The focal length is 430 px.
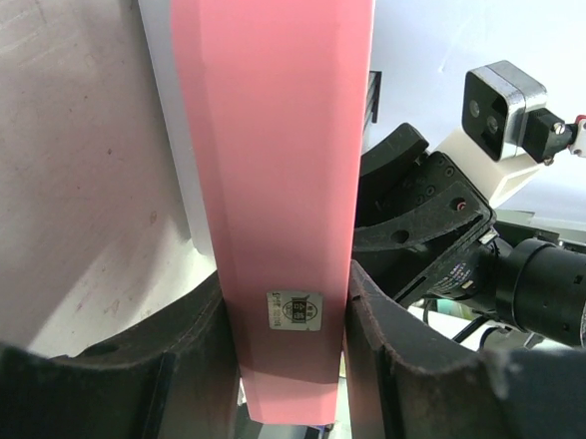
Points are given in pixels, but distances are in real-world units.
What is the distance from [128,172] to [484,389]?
0.477 ft

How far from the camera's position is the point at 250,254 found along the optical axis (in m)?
0.10

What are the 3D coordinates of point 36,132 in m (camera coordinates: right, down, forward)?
(-0.068, -0.023, 0.116)

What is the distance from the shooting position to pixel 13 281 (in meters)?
0.12

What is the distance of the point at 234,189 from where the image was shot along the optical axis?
0.09 m

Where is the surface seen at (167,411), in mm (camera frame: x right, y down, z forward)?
(-19, 30, 67)

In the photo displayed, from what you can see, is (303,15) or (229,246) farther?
(229,246)

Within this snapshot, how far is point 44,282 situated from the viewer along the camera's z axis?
129 mm

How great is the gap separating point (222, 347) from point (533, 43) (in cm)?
65.8

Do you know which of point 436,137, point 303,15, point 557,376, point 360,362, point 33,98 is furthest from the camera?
point 436,137

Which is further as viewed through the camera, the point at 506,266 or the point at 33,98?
the point at 506,266

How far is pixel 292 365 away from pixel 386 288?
12.1 centimetres

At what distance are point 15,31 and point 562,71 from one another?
0.69m

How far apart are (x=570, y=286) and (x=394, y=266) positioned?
0.10 metres

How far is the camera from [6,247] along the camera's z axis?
0.11 metres

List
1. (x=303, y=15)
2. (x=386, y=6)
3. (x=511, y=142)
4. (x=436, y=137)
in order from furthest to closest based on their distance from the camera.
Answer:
(x=436, y=137)
(x=386, y=6)
(x=511, y=142)
(x=303, y=15)

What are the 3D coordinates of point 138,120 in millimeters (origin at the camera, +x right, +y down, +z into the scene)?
(-55, -35, 155)

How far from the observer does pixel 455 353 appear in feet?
0.23

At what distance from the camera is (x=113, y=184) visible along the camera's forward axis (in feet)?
0.49

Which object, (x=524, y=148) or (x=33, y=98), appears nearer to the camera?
(x=33, y=98)

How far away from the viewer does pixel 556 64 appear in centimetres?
59.4

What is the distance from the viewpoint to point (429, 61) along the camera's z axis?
25.51 inches
